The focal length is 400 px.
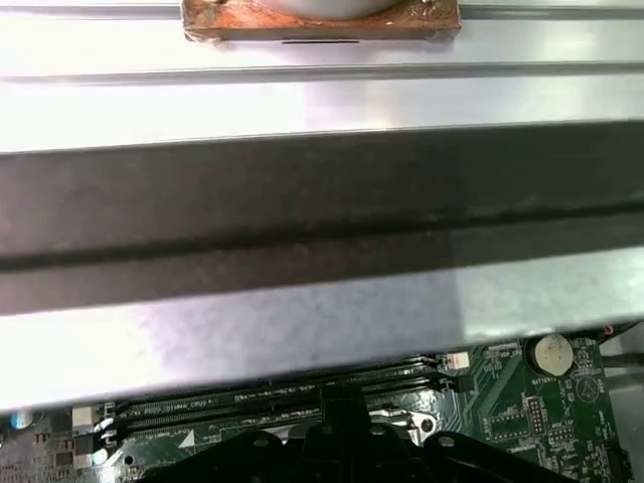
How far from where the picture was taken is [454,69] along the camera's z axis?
23.6 centimetres

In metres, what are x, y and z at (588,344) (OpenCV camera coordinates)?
(0.133, 0.049, 0.197)

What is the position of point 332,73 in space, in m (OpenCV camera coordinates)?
(0.007, -0.097, 0.224)

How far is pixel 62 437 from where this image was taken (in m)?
0.16

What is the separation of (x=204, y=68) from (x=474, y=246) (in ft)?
0.71

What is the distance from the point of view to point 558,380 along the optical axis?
0.629 feet

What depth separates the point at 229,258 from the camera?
35mm

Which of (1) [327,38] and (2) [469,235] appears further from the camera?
(1) [327,38]

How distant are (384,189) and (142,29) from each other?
0.23 meters

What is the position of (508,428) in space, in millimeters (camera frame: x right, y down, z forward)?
(88, 85, 184)

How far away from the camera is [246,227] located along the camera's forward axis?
0.04m

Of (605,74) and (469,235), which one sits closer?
(469,235)

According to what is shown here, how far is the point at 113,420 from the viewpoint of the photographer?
153 millimetres

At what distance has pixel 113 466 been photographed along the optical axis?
0.519ft

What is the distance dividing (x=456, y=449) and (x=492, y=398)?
10.7 cm

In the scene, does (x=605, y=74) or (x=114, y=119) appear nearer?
(x=114, y=119)

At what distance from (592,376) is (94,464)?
8.90 inches

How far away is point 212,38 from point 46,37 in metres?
0.08

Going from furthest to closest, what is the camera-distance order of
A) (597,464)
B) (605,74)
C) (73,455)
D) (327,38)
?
(605,74) → (327,38) → (597,464) → (73,455)

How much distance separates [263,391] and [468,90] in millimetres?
201

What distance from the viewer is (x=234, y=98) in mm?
213

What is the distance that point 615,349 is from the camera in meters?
0.21

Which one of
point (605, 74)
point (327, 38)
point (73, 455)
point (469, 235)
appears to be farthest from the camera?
point (605, 74)
